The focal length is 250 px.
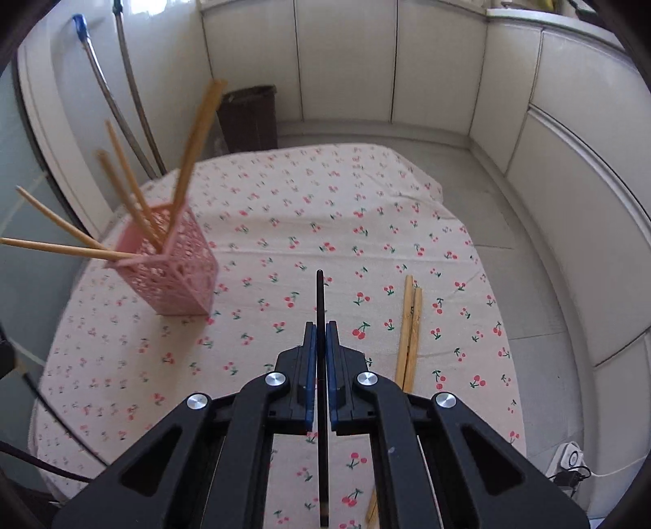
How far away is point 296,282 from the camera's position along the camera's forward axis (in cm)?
26.3

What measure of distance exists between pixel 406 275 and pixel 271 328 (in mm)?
152

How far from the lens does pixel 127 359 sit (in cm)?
20.6

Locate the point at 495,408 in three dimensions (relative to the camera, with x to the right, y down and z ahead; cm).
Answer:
(16.1, 12.9, 16.3)

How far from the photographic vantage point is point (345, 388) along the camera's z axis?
0.074 metres

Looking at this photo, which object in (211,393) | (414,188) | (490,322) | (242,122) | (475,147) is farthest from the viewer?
(475,147)

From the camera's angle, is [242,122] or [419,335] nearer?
[419,335]

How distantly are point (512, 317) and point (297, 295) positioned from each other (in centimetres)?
56.2

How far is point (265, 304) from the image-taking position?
0.249 metres

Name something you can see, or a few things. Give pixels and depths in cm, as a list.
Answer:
- basket [171,268]: 17.7 cm
- brown bin [248,118]: 75.9 cm

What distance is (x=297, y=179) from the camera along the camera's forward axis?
373 millimetres

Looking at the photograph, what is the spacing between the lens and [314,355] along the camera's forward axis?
0.297 feet

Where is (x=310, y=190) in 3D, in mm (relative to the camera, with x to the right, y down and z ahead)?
(-16, -114, 351)

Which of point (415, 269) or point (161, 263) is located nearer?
point (161, 263)

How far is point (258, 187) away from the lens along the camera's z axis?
36.5cm

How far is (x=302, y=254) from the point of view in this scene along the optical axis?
28.6cm

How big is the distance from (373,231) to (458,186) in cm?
74.0

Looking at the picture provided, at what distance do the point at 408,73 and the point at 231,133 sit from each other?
772 millimetres
